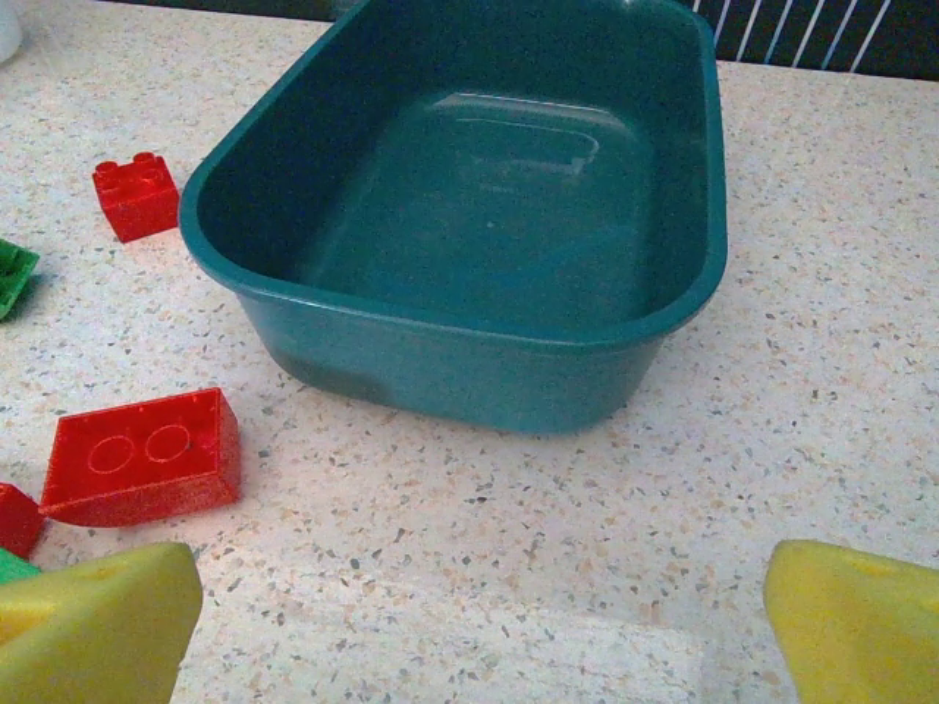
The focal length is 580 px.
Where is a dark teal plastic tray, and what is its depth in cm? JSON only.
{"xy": [461, 220], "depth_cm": 26.7}
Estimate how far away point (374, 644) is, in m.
0.156
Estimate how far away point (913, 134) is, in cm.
33.0
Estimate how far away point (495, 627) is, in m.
0.160
